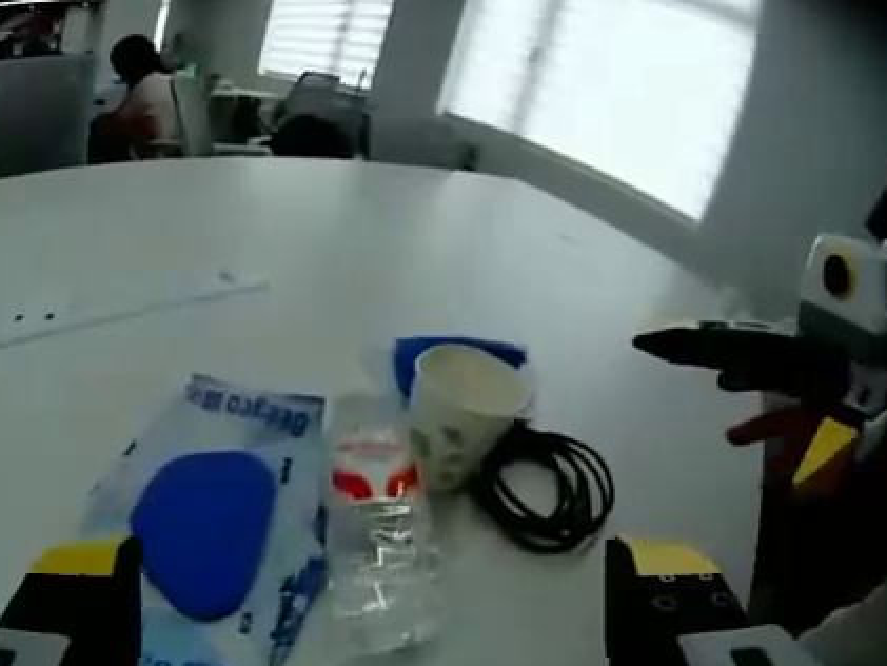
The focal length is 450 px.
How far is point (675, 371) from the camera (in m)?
0.53
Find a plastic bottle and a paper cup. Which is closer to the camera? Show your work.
Plastic bottle: pixel (373, 521), depth ≈ 20.8 cm
Paper cup: pixel (464, 412), depth ≈ 25.6 cm
Depths: 20.8 < 25.6
Closer: plastic bottle
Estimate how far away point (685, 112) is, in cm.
161.3
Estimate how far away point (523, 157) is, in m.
2.29
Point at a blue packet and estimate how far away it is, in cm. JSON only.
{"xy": [215, 525], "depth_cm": 21.7}
